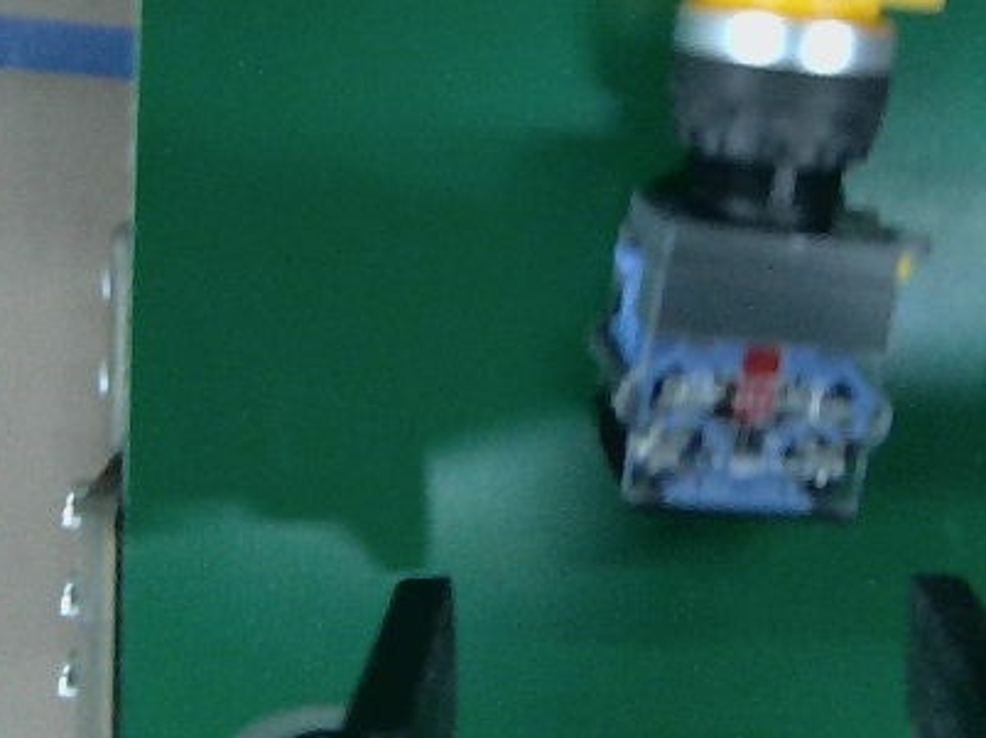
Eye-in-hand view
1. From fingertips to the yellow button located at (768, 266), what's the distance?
Something like 5.5 centimetres.
